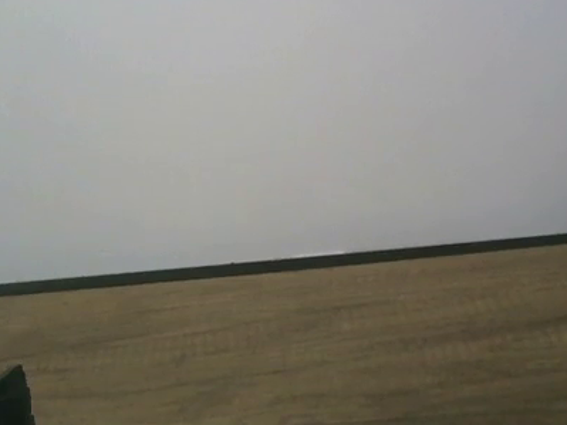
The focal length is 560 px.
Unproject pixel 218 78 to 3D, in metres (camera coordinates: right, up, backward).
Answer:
(-0.053, 0.110, -0.460)

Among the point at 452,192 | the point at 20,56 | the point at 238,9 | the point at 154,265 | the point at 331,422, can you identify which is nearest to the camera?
the point at 331,422

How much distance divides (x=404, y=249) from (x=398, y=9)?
229 mm

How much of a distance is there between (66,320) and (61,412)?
0.11 m

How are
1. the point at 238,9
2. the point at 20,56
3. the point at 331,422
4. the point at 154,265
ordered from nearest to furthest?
the point at 331,422 → the point at 238,9 → the point at 20,56 → the point at 154,265

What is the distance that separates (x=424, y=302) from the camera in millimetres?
453

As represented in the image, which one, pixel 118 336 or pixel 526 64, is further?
pixel 118 336

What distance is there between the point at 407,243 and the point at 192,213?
0.21m

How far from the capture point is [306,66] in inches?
17.70

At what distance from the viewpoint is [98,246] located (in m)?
0.56

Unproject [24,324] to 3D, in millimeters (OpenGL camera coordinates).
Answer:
(-231, -101, -512)

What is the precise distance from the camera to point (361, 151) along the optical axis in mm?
489

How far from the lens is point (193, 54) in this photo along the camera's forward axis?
45.0 cm

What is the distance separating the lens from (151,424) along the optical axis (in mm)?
396

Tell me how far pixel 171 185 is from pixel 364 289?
200 mm

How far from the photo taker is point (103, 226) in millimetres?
549

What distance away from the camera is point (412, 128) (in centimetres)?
47.4

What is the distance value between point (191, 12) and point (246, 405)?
0.975 feet

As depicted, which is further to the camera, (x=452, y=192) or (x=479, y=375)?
(x=452, y=192)

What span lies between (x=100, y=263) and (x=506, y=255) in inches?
15.58

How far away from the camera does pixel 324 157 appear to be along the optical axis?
19.45 inches

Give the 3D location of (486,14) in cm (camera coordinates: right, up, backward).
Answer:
(15.8, 15.4, -41.8)

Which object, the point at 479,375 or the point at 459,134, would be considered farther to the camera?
the point at 459,134
